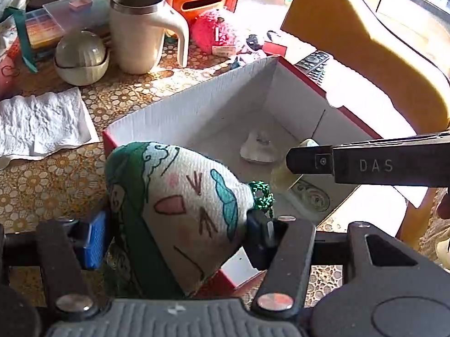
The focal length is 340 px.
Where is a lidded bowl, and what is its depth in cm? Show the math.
Location: (80, 57)
Endpoints: (53, 56), (109, 60)
Apparent size = √((109 - 53)² + (60 - 56)²) = 56 px
Actual size ≈ 9.0 cm
Distance from the camera = focal length × actual size / apparent size = 340 × 9.0 / 56 = 54.6 cm
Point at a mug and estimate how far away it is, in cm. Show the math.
Location: (142, 35)
Endpoints: (111, 34), (186, 22)
Apparent size = √((186 - 111)² + (34 - 22)²) = 76 px
Actual size ≈ 12.2 cm
Distance from the camera = focal length × actual size / apparent size = 340 × 12.2 / 76 = 54.6 cm
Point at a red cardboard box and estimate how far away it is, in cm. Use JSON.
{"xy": [160, 116], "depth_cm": 40.0}
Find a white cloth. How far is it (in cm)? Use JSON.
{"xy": [34, 127], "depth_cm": 48.6}
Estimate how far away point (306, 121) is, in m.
0.473
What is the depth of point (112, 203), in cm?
12.5
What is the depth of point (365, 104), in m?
0.584
